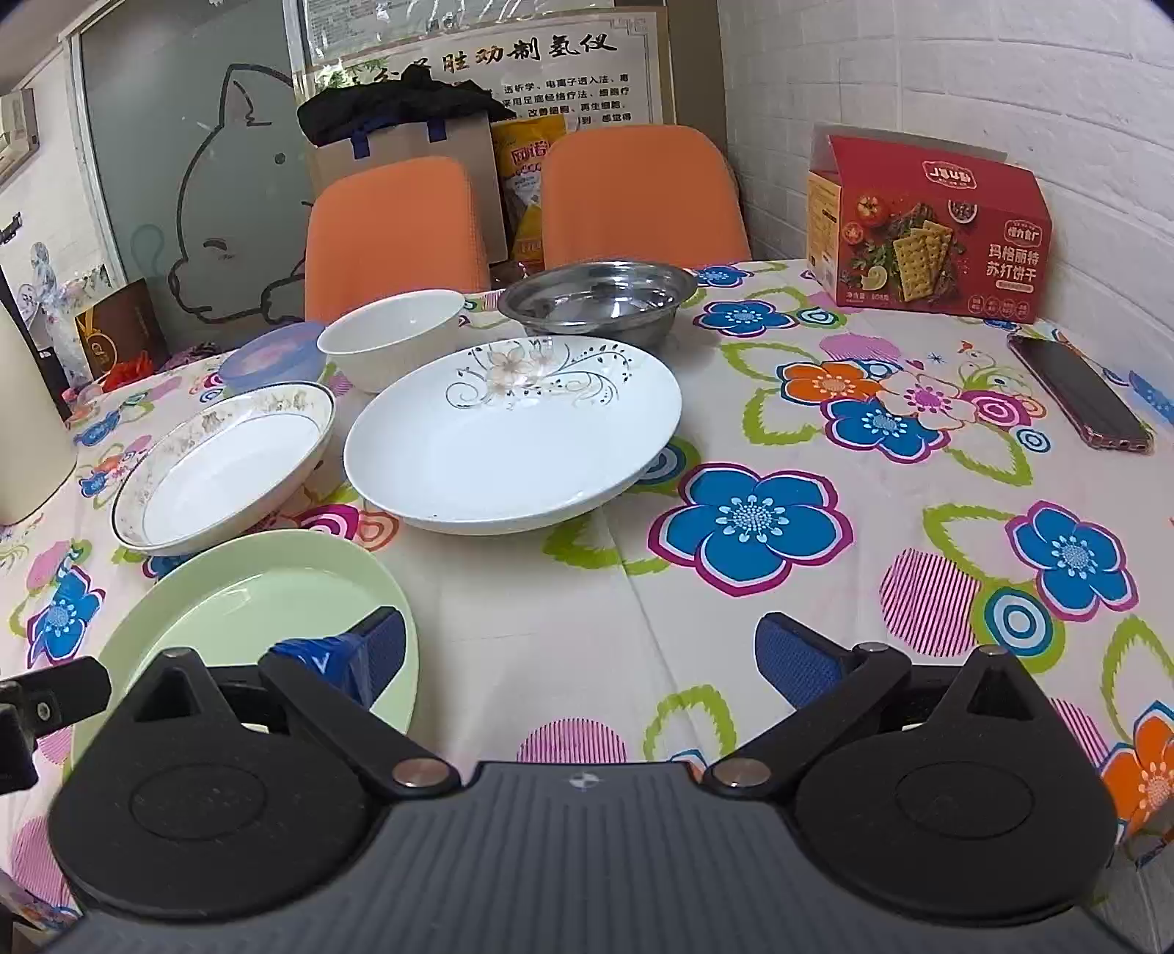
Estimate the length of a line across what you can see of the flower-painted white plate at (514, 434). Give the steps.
True size ~ 17.0 cm
Edges: (344, 463), (681, 409)
Apparent size = sqrt((681 - 344)**2 + (463 - 409)**2) = 341 px
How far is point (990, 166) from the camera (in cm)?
34.0
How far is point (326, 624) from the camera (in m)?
0.214
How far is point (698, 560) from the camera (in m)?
0.226
